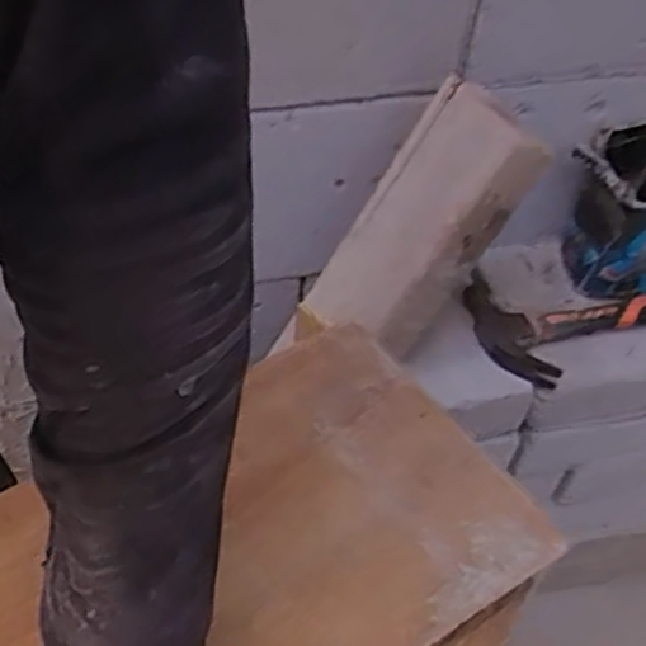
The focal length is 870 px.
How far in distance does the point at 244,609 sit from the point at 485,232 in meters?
0.396

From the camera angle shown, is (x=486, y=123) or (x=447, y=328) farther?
(x=447, y=328)

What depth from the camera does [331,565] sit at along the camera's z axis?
0.483 m

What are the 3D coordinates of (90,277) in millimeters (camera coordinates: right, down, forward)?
(-77, -15, 285)

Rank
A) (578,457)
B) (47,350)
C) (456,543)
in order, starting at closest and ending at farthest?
(47,350) → (456,543) → (578,457)

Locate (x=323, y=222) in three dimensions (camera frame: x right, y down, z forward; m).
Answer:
(-0.002, -0.096, 0.870)

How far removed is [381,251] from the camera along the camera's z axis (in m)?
0.786

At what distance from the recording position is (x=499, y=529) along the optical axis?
19.97 inches

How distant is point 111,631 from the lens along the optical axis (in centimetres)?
32.8

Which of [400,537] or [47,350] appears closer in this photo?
[47,350]

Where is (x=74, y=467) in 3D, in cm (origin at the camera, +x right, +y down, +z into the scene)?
(-9.3, 5.4, 31.6)

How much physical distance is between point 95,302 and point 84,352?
0.071ft

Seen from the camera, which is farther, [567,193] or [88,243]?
[567,193]

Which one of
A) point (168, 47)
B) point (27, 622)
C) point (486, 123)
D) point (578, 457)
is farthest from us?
point (578, 457)

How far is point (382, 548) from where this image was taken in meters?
0.496

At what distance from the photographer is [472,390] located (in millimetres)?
850

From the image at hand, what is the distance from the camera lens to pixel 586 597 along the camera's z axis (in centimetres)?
111.3

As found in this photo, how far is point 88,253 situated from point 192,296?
0.038 m

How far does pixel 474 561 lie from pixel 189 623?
0.669 feet

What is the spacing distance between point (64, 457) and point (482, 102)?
527 millimetres

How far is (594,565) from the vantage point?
1.104 meters

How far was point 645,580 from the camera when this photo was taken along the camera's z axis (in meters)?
1.125

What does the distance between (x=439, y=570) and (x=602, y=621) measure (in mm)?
715
